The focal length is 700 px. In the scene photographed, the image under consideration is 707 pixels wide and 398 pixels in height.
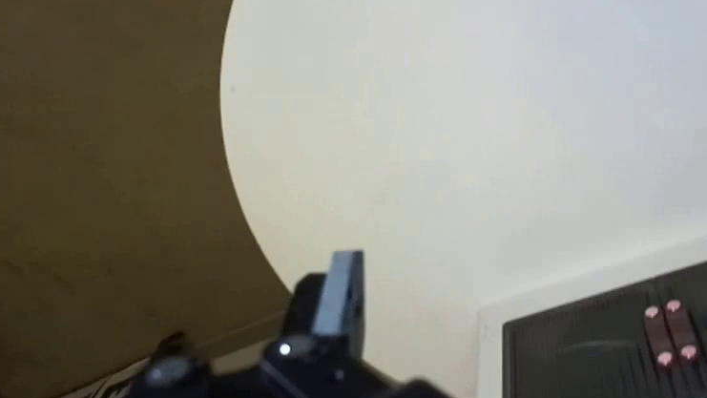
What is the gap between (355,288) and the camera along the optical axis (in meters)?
0.140

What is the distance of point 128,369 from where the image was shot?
84.11 inches

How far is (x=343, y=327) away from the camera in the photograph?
12.7cm

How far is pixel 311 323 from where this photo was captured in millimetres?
133

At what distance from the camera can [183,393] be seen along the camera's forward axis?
0.344 feet

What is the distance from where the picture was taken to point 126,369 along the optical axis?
2142mm
